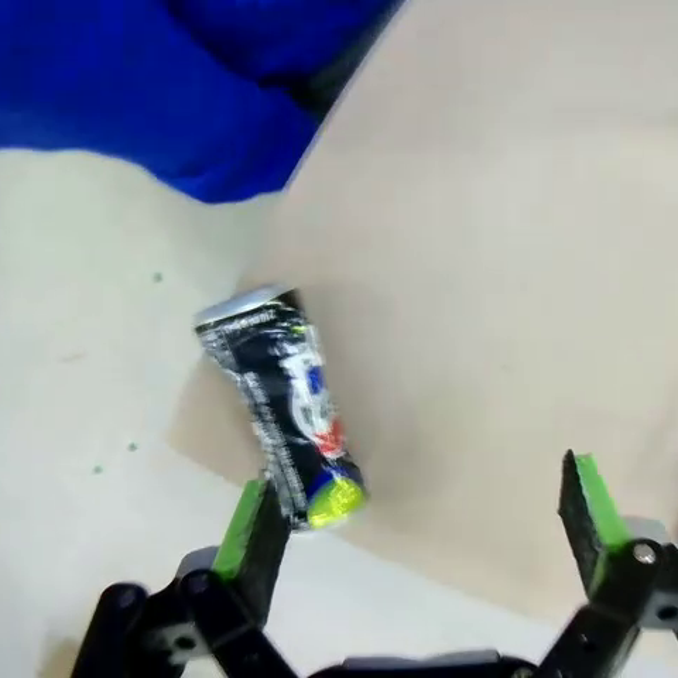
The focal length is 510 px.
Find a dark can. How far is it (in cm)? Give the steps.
Pixel: (281, 408)
Edges: (239, 296), (345, 517)
Span in pixels = √((345 - 239)² + (517 - 296)²) = 245 px
Actual span ≈ 10.8 cm
Distance = focal length · actual span / span in pixels = 510 · 10.8 / 245 = 22.5 cm
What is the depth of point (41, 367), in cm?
109.2
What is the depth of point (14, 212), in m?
1.03
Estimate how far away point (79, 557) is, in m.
1.17
